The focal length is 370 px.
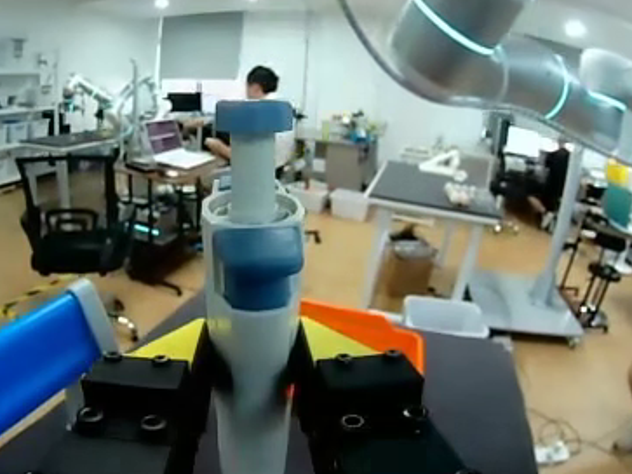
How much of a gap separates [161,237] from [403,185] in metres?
1.70

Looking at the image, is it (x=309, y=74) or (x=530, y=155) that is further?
(x=309, y=74)

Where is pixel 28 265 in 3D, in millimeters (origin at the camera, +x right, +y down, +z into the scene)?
(-1954, 279, 2001)

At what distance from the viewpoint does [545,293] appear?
216.5 centimetres

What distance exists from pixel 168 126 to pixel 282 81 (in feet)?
11.29

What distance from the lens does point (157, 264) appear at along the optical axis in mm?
2396

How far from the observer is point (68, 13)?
3.55 m

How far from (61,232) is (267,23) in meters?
4.86

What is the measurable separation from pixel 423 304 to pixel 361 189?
2472 millimetres

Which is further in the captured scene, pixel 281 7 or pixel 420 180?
pixel 281 7

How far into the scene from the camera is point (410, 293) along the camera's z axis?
2.41m

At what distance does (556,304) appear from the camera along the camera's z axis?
220.1 centimetres

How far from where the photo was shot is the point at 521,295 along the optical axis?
2.31 metres

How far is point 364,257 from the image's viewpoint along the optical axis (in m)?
3.05

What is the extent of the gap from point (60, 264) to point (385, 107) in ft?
15.24

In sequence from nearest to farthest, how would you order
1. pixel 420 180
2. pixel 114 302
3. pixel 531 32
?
pixel 114 302, pixel 420 180, pixel 531 32

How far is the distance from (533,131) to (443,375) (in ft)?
16.21

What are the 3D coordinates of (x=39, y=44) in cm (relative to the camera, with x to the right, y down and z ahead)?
(-352.0, -242.3, 329.2)

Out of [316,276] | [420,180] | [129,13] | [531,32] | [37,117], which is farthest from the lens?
[129,13]

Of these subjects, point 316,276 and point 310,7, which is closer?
point 316,276

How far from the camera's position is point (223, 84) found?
540.5cm

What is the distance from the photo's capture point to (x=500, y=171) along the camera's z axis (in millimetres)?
4221

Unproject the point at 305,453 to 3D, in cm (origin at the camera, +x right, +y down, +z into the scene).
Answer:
(-0.1, 29.7, 44.5)
